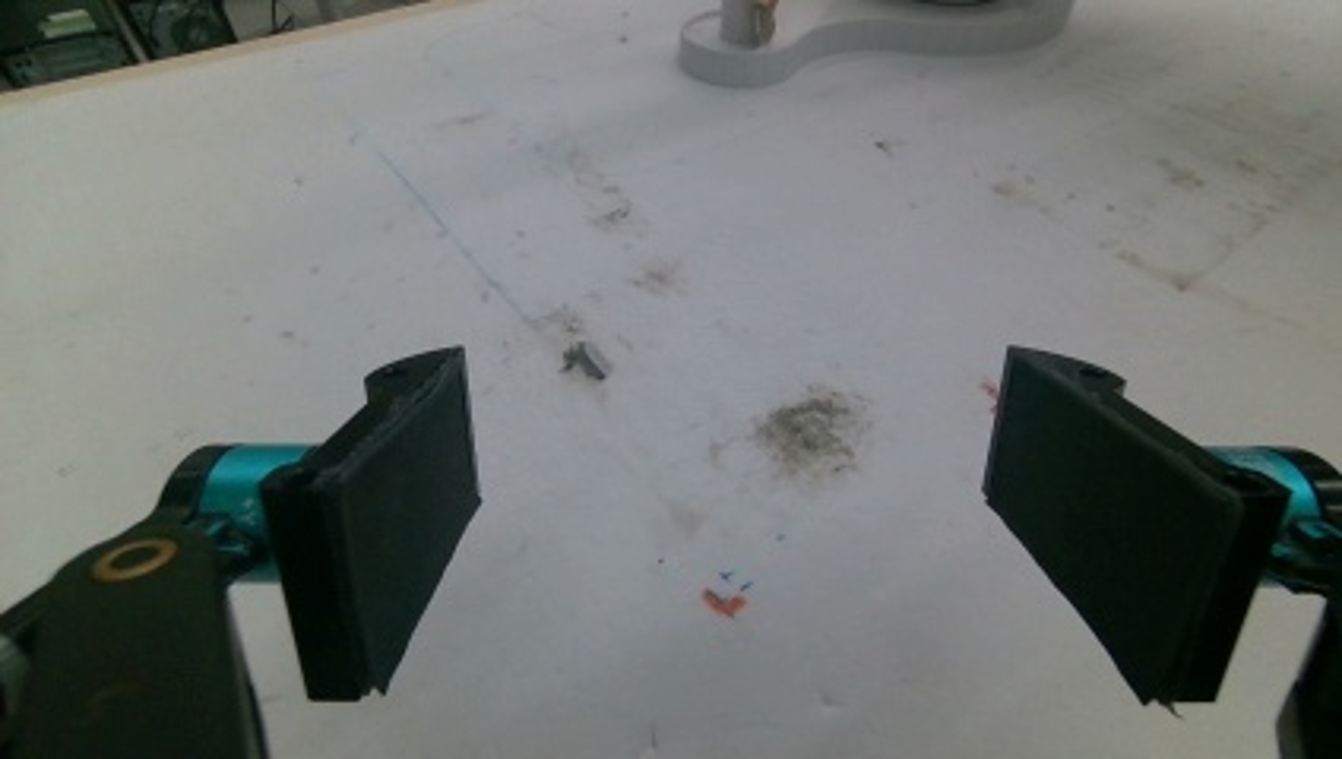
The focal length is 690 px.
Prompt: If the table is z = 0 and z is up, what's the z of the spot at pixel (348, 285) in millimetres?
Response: Approx. 0 mm

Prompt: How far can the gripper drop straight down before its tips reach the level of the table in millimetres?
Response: Approx. 55 mm

